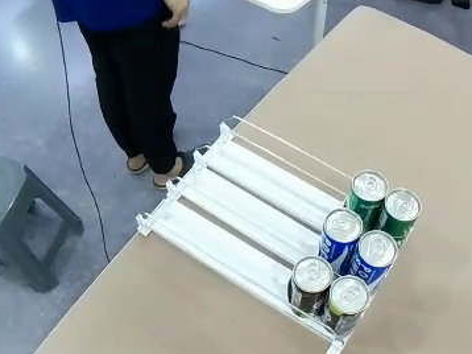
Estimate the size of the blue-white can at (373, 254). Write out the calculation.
True size ≈ 6.9 cm
Endpoints: (359, 277), (387, 234)
Size in the image = √((387 − 359)² + (277 − 234)²) = 51 px
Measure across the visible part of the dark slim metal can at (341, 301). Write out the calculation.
True size ≈ 4.7 cm
Endpoints: (328, 294), (360, 313)
Size in the image = √((360 − 328)² + (313 − 294)²) = 37 px
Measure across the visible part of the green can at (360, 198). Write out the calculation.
True size ≈ 4.9 cm
Endpoints: (349, 195), (383, 205)
Size in the image = √((383 − 349)² + (205 − 195)²) = 35 px
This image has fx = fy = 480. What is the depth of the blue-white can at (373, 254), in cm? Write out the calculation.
Depth = focal length × true size ÷ size in the image = 480 × 6.9 ÷ 51 = 64.9 cm
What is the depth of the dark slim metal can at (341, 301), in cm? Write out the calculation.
Depth = focal length × true size ÷ size in the image = 480 × 4.7 ÷ 37 = 61.0 cm
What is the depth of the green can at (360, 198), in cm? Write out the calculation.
Depth = focal length × true size ÷ size in the image = 480 × 4.9 ÷ 35 = 67.2 cm
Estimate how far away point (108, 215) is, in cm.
180.0
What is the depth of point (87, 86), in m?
2.115
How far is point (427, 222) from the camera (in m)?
0.786
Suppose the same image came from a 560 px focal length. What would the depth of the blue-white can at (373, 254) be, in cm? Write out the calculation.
Depth = focal length × true size ÷ size in the image = 560 × 6.9 ÷ 51 = 75.8 cm
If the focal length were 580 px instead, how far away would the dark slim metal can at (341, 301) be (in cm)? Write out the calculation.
Depth = focal length × true size ÷ size in the image = 580 × 4.7 ÷ 37 = 73.7 cm
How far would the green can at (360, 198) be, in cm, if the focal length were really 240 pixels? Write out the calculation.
Depth = focal length × true size ÷ size in the image = 240 × 4.9 ÷ 35 = 33.6 cm
